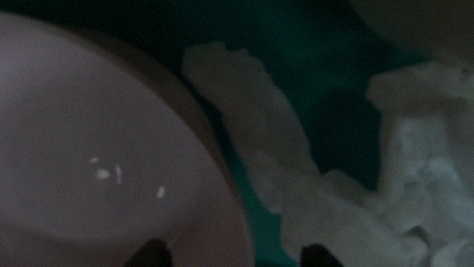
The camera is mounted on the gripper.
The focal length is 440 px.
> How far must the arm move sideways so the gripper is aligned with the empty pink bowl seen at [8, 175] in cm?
Left: 7.4 centimetres
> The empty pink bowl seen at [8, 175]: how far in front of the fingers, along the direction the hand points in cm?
4.7 centimetres
